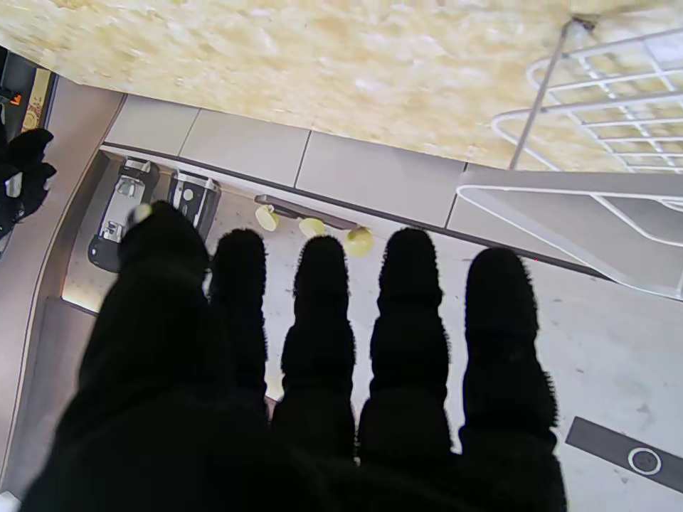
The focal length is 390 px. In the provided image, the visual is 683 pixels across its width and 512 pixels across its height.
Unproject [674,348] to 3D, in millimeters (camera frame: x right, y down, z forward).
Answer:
(381, 106, 444)

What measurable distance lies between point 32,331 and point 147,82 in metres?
0.548

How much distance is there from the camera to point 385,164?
22.07 inches

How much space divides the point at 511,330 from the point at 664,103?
0.254m

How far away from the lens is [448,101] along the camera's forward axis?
353 millimetres

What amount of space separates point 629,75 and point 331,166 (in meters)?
0.398

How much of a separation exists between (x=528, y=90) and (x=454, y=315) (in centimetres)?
31.0

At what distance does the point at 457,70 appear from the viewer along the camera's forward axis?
0.300 meters

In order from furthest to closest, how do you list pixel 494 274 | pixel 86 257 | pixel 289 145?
pixel 86 257
pixel 289 145
pixel 494 274

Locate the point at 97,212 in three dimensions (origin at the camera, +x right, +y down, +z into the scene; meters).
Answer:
(-0.457, -0.080, 0.720)

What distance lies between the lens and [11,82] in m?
0.912

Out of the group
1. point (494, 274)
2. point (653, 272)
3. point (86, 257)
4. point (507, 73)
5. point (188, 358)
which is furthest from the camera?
point (86, 257)

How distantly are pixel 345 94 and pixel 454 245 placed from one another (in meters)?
0.239

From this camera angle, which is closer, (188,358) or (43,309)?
(188,358)

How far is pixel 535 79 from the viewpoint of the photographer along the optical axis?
27.8 cm

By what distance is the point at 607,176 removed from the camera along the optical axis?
17.2cm

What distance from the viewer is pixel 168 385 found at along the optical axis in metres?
0.060

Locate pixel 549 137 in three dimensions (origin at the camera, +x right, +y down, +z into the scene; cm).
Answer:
(19.0, -10.8, 35.9)

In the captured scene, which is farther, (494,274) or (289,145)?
(289,145)

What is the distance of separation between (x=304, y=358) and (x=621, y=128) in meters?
0.325

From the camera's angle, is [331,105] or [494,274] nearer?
[494,274]

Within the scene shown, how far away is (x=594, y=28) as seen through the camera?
0.701 ft

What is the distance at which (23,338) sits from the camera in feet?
2.499
